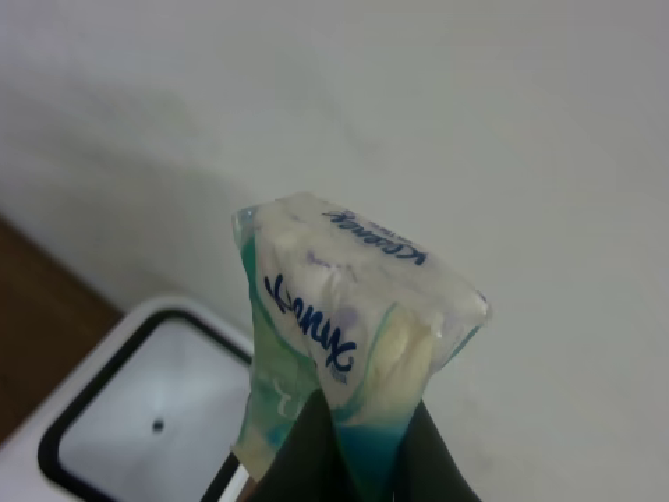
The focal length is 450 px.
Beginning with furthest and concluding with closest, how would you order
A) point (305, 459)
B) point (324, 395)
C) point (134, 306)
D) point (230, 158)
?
1. point (134, 306)
2. point (230, 158)
3. point (324, 395)
4. point (305, 459)

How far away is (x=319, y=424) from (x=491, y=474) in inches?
9.70

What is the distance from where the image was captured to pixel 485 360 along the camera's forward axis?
9.24 inches

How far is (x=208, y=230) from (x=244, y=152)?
0.177 ft

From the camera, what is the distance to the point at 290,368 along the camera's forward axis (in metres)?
0.105

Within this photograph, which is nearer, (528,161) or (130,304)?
(528,161)

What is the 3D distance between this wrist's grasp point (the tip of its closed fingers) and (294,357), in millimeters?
19

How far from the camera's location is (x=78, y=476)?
0.605ft

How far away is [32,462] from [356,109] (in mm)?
191

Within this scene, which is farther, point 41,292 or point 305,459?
point 41,292

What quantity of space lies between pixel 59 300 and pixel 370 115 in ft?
0.762

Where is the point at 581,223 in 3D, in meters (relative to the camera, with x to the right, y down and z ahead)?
(0.106, -0.012, 0.188)

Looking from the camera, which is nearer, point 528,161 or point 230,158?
point 528,161

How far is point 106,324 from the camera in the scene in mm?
301

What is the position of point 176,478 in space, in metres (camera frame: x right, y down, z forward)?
(-0.068, 0.098, 0.197)

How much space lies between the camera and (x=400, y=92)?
7.33 inches

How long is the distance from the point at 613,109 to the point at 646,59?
19 mm

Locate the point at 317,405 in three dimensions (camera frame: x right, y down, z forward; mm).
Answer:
(-3, 29, 85)

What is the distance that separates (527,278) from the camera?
8.13 inches

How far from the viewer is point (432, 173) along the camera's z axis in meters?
0.197

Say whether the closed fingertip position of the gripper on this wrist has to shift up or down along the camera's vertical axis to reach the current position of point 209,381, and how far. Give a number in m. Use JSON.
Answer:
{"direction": "down", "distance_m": 0.029}

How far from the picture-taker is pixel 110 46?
21.8cm

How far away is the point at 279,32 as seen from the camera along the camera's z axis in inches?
7.49

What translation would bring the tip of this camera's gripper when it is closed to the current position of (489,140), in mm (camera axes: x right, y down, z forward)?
(60, -81, 90)

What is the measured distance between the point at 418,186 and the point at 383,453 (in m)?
0.146

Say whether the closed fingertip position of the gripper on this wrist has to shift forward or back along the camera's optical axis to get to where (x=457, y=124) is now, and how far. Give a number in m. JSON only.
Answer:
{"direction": "forward", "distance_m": 0.091}

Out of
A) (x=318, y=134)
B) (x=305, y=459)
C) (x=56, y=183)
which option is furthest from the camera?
(x=56, y=183)
